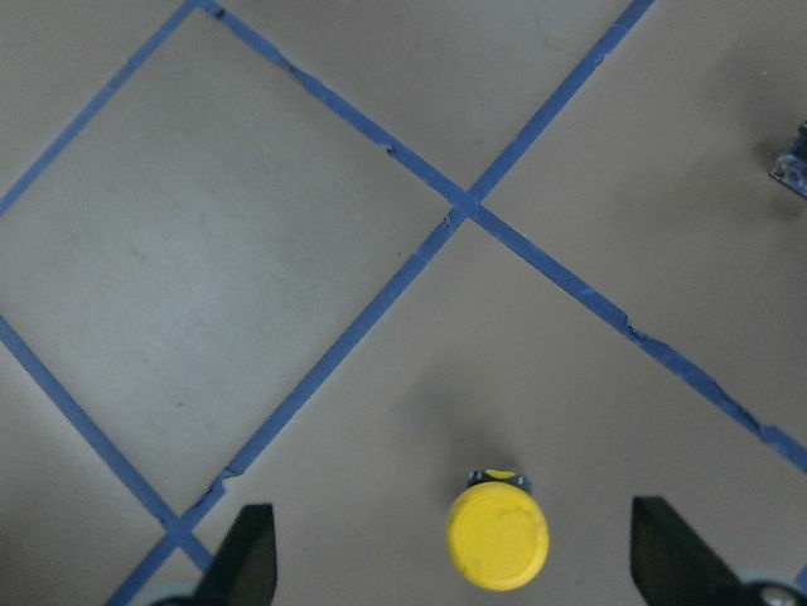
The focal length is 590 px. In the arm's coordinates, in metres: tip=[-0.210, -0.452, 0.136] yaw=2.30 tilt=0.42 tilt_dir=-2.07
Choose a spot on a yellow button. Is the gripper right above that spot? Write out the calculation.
Yellow button: at (497, 535)
Spot straight below the gripper: (469, 500)
Offset right in the image ≈ 0.011 m
Offset up in the image ≈ -0.015 m
Image right, in the arm's axes = (cos(yaw), sin(yaw)) = (cos(2.30), sin(2.30)) = (-0.666, 0.746)
Image up, in the arm's axes = (-sin(yaw), cos(yaw)) = (-0.746, -0.666)
Move = offset right × image right + offset up × image up = 0.011 × (-0.666, 0.746) + (-0.015) × (-0.746, -0.666) = (0.004, 0.018) m
New position = tip + move = (-0.210, -0.452) + (0.004, 0.018) = (-0.206, -0.434) m
Distance to move = √(0.004² + 0.018²) = 0.018 m
Lined up (within 0.02 m)? 0.018 < 0.02, so yes
